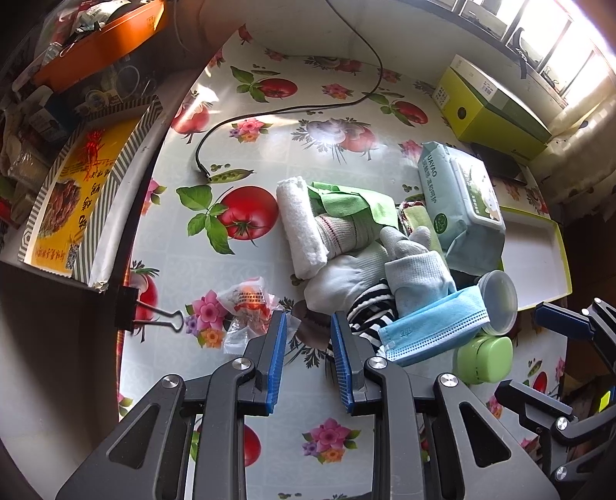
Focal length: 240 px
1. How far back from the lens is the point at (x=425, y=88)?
38.8 cm
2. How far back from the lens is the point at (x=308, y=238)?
20.5 cm
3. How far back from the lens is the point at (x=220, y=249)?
23.7 cm
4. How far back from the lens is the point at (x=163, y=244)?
23.2 cm
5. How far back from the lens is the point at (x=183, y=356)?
20.1 cm
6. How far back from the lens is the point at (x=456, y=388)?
5.8 cm
